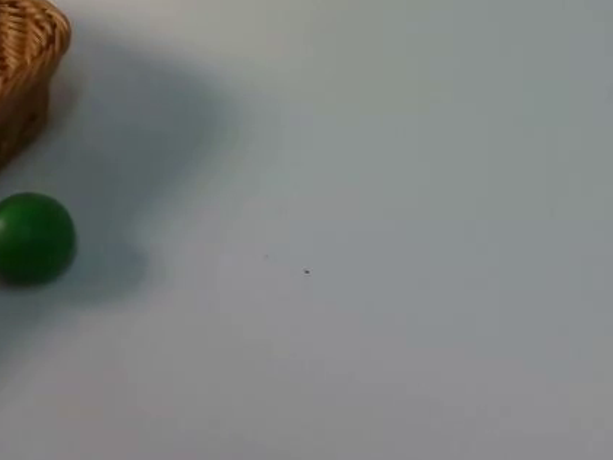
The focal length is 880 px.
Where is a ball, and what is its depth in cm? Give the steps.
Location: (28, 238)
Edges: (28, 192), (28, 286)
Size in the image = 286 - 192 = 94 px
Real size: about 4.7 cm
Distance from the camera = focal length * real size / size in the image = 880 * 4.7 / 94 = 44.0 cm
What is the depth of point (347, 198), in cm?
48.8
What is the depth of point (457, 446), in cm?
39.7
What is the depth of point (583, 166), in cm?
49.8
